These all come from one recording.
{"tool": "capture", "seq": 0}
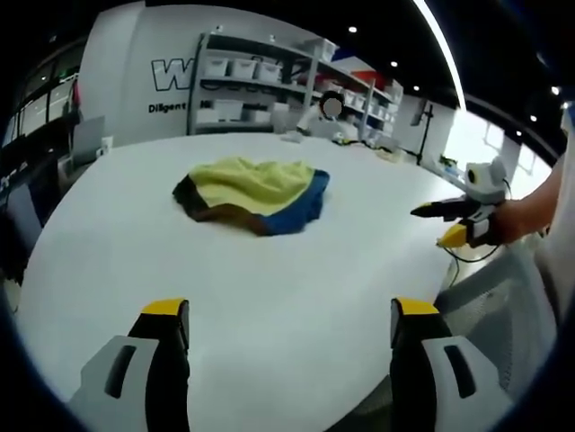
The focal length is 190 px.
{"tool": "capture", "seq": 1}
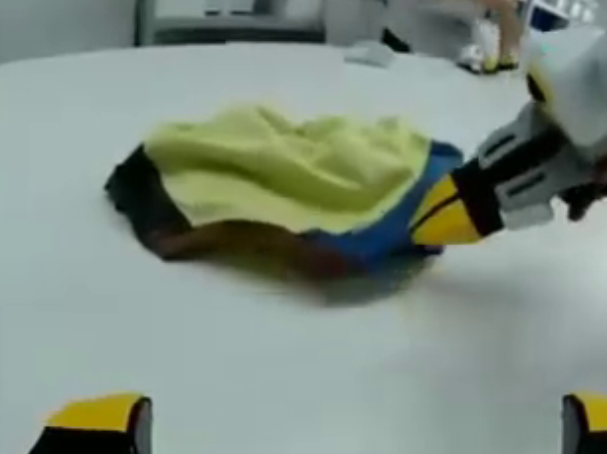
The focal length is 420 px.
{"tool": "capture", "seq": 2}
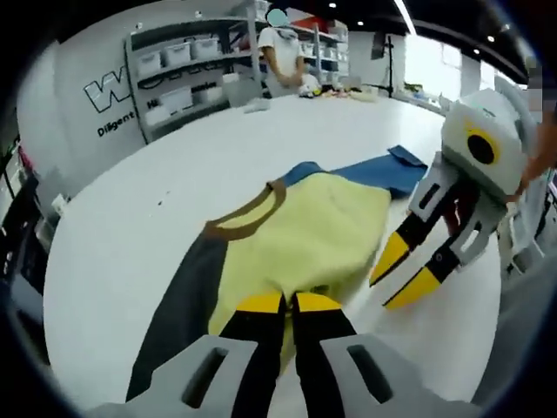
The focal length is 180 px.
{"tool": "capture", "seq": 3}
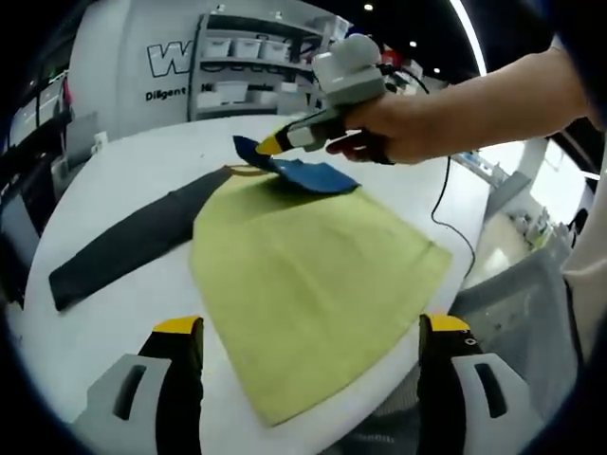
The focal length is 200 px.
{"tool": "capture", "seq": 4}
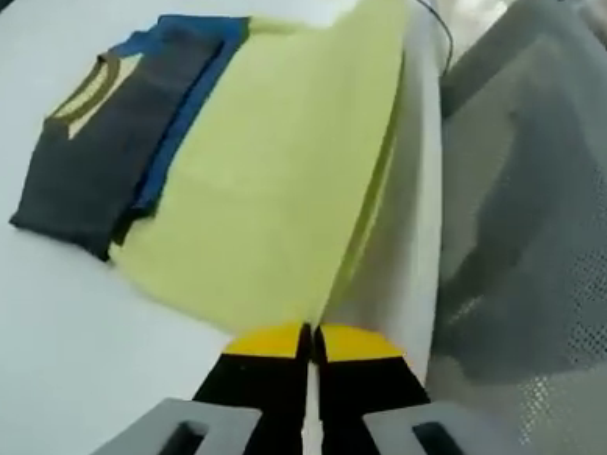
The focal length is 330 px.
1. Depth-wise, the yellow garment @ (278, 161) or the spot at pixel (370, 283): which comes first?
the spot at pixel (370, 283)
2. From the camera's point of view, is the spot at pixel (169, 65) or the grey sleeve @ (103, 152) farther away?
the spot at pixel (169, 65)
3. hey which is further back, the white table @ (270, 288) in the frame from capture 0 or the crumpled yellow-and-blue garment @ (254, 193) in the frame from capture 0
the crumpled yellow-and-blue garment
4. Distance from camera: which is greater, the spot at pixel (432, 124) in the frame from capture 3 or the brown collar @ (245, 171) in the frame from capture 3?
the brown collar @ (245, 171) in the frame from capture 3
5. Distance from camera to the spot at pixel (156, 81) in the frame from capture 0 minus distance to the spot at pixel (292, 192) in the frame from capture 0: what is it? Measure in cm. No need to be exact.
~116 centimeters
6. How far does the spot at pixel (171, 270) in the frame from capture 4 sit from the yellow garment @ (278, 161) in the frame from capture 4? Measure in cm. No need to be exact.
~13 centimeters
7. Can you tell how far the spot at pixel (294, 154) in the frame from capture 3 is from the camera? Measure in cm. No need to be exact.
~55 centimeters
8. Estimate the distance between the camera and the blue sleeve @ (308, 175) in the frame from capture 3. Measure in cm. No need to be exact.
~44 centimeters
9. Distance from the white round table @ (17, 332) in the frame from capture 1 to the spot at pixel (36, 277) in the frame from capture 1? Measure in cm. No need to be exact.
~5 centimeters
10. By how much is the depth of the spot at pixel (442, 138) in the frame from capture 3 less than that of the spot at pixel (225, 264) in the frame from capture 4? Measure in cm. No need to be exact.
10 centimeters
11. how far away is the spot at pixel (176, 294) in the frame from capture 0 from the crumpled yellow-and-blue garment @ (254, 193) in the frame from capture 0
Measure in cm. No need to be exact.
~24 centimeters
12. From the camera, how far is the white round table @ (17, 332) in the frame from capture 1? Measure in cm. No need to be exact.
~21 centimeters
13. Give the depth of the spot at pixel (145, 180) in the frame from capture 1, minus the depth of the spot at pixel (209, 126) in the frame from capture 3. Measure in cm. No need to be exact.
-41 centimeters
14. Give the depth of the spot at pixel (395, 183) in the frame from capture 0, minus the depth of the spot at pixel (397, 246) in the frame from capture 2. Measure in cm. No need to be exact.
60 centimeters
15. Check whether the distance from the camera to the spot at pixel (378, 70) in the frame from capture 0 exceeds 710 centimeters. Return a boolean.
false
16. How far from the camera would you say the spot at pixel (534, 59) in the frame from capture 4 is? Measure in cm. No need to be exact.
~22 centimeters
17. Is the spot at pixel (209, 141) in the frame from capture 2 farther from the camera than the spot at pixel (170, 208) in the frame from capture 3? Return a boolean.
true
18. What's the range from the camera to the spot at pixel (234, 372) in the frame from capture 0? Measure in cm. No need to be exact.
~12 centimeters
